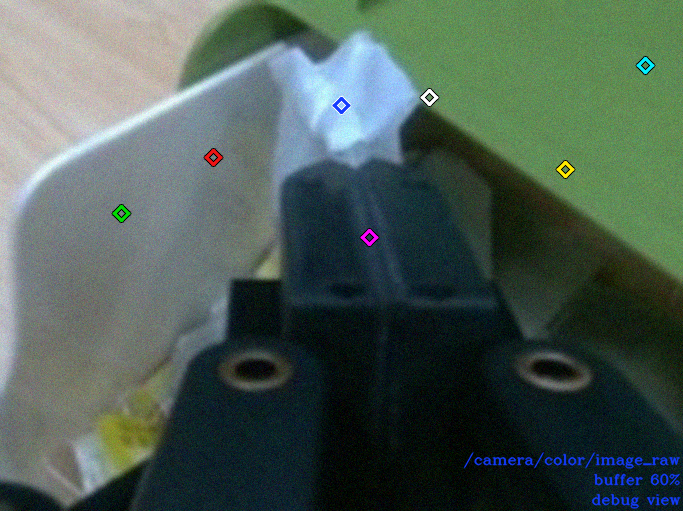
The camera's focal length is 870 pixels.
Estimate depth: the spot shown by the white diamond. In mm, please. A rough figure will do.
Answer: The spot shown by the white diamond is at a depth of 137 millimeters.
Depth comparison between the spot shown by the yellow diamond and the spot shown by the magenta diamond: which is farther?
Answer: Ranking the spot shown by the yellow diamond and the spot shown by the magenta diamond by depth, the farther comes out as the spot shown by the yellow diamond.
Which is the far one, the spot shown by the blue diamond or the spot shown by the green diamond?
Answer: Out of the spot shown by the blue diamond and the spot shown by the green diamond, the one further from the camera is the spot shown by the green diamond.
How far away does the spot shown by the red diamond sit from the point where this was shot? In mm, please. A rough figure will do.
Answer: The spot shown by the red diamond sits 164 millimeters from the camera.
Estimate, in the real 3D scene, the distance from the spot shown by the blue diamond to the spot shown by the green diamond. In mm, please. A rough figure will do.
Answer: Measured point to point, the spot shown by the blue diamond and the spot shown by the green diamond are 47 millimeters apart.
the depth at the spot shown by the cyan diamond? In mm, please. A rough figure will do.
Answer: The spot shown by the cyan diamond lies at roughly 167 millimeters from the camera.
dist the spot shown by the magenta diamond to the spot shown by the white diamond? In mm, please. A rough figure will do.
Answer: The distance from the spot shown by the magenta diamond to the spot shown by the white diamond is 51 millimeters.
